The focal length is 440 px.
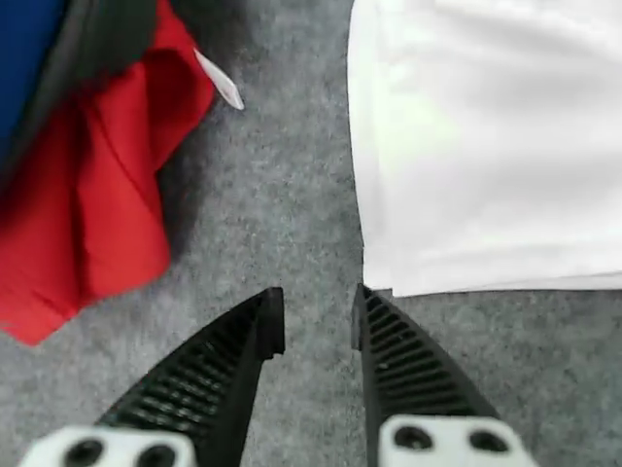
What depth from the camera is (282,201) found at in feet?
0.516

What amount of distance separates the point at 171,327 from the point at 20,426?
0.078m

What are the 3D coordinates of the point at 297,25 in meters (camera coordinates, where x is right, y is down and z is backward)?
(-0.001, -0.068, -0.150)

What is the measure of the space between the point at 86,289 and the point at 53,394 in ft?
0.202

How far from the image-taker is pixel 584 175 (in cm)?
15.3

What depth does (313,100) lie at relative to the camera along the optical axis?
15.3 cm

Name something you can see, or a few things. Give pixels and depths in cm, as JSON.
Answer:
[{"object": "red shirt", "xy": [88, 195], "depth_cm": 13.2}]

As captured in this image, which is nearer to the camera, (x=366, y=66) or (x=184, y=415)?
(x=184, y=415)

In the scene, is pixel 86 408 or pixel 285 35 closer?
pixel 285 35

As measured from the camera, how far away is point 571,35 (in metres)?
0.140

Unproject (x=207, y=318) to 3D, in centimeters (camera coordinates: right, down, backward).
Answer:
(-3.5, 3.3, -16.4)

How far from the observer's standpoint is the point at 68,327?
0.168 metres

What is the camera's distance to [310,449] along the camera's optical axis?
172 mm

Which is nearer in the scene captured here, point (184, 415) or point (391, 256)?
point (184, 415)

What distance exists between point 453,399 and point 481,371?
9.4cm

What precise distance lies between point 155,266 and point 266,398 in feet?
0.221

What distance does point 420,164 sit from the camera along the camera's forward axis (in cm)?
15.5

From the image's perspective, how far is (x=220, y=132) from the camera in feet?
0.509
